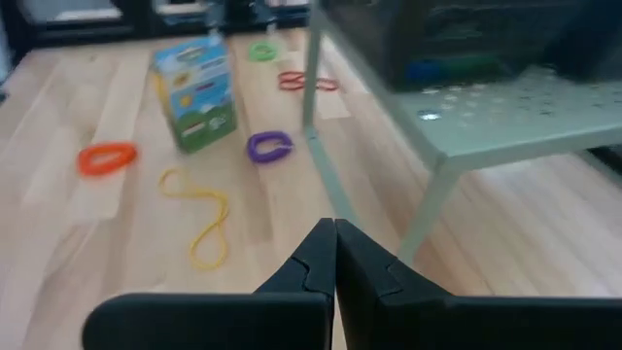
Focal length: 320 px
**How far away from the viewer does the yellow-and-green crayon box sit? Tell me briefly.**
About 309 millimetres.

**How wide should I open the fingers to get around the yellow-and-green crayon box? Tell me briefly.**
Probably around 75 millimetres.

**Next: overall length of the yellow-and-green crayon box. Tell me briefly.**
Approximately 110 millimetres.

